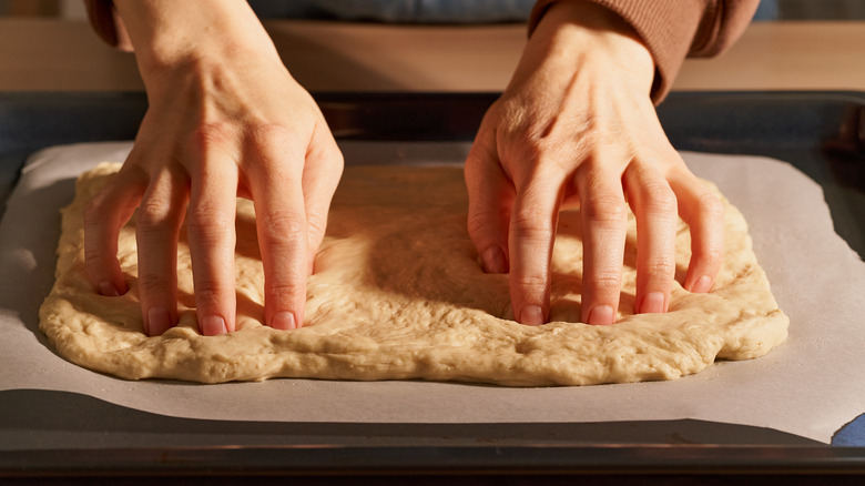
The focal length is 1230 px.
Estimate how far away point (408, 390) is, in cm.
53.9
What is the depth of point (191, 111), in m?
0.608
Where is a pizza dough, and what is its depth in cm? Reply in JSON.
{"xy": [411, 302], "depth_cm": 58.6}
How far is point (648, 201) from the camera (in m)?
0.582
